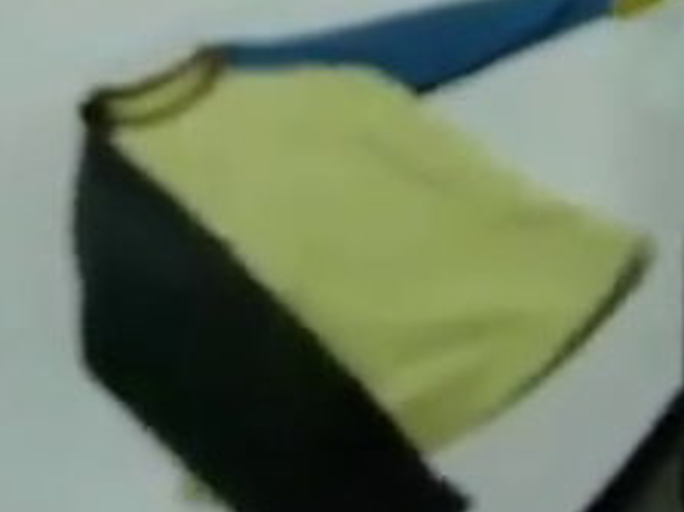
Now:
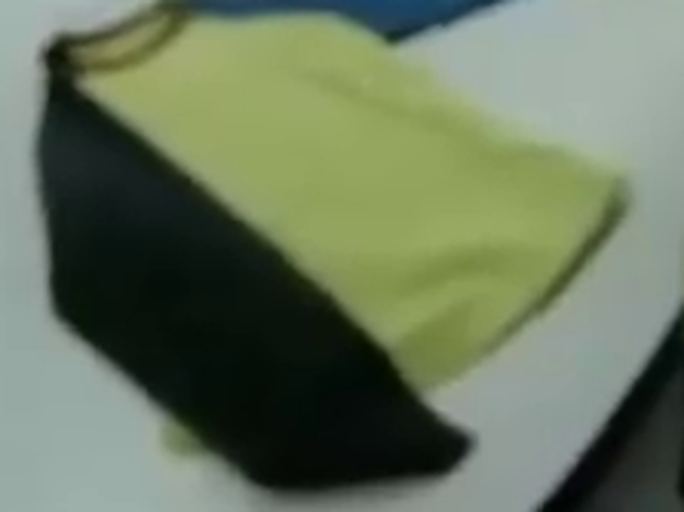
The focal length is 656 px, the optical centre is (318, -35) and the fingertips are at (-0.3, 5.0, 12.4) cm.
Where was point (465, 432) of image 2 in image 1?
[465, 493]
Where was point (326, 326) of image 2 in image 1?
[336, 388]
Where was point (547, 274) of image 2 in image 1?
[556, 340]
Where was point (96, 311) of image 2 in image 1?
[121, 364]
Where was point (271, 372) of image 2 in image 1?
[280, 431]
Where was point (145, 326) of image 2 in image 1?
[166, 381]
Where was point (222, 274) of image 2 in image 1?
[239, 335]
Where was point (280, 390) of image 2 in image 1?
[288, 449]
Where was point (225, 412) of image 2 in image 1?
[236, 466]
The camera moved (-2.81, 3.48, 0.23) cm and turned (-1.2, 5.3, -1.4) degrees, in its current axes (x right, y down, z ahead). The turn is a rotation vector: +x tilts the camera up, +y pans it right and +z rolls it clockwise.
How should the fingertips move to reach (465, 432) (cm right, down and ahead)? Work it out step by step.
Same point in image 1: (465, 493)
Lens distortion: large, but it mostly cancels out here
Corrected for the turn = (465, 493) rotated by (1.2, -5.3, 1.4) degrees = (388, 466)
Disparity in x = 388 − 465 = -77 px
Pixels from centre = 388 − 318 = 70 px
Depth = (focal length × move right − pixels from centre × move ahead) / disparity = (656 × (-2.81) − 70 × 0.23) / (-77) = (-1843.36 − 16.1) / (-77) = -1859.46 / (-77) = 24.1 cm
Right of the camera ≈ 6.8 cm
Down from the camera ≈ 21.6 cm
From the fingertips = (right, down, depth) − fingertips = (6.8, 21.6, 24.1) − (-0.3, 5.0, 12.4) = (7.1, 16.6, 11.7) cm
Would the fingertips close on that exact spot? no
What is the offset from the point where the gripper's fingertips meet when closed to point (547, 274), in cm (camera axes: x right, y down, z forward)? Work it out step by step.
Same point in image 1: (556, 340)
Lens distortion: too large to triangulate
Depth by eye ≈ 31.4 cm
Right of the camera ≈ 12.5 cm
Down from the camera ≈ 16.9 cm
From the fingertips = (right, down, depth) − fingertips = (12.5, 16.9, 31.4) − (-0.3, 5.0, 12.4) = (12.8, 11.9, 19.0) cm
Would the fingertips close on that exact spot? no
